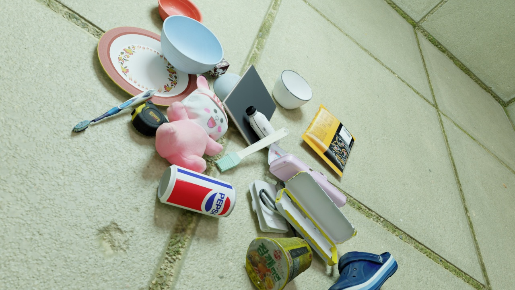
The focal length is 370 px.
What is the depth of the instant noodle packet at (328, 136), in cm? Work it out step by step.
Opposite edges: (320, 104), (341, 176)
Actual size across the view ≈ 22.3 cm
Size in the image = sqrt((341 - 320)^2 + (176 - 104)^2) = 75 px
Distance from the camera = focal length * actual size / size in the image = 370 * 22.3 / 75 = 110.0 cm
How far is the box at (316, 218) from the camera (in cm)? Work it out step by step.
Opposite edges: (276, 194), (337, 261)
Actual size across the view ≈ 19.6 cm
Size in the image = sqrt((337 - 276)^2 + (261 - 194)^2) = 91 px
Distance from the camera = focal length * actual size / size in the image = 370 * 19.6 / 91 = 79.7 cm
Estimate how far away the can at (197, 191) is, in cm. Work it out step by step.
Opposite edges: (159, 181), (235, 203)
Actual size across the view ≈ 14.6 cm
Size in the image = sqrt((235 - 159)^2 + (203 - 181)^2) = 79 px
Distance from the camera = focal length * actual size / size in the image = 370 * 14.6 / 79 = 68.4 cm
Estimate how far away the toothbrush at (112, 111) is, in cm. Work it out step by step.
Opposite edges: (72, 130), (156, 90)
Actual size across the view ≈ 17.7 cm
Size in the image = sqrt((156 - 72)^2 + (130 - 90)^2) = 93 px
Distance from the camera = focal length * actual size / size in the image = 370 * 17.7 / 93 = 70.4 cm
